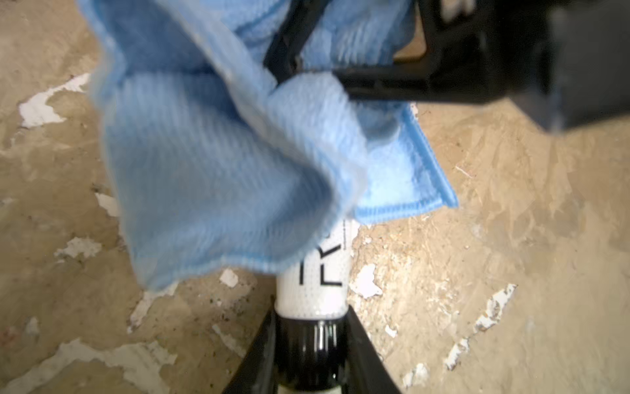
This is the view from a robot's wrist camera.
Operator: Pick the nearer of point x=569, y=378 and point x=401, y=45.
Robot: point x=401, y=45
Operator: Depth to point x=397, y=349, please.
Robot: 0.106 m
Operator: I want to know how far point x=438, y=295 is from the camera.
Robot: 0.116 m
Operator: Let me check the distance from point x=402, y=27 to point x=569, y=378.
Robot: 0.188 m
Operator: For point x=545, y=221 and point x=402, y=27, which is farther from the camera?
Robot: point x=545, y=221
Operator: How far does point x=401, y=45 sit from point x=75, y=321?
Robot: 0.155 m
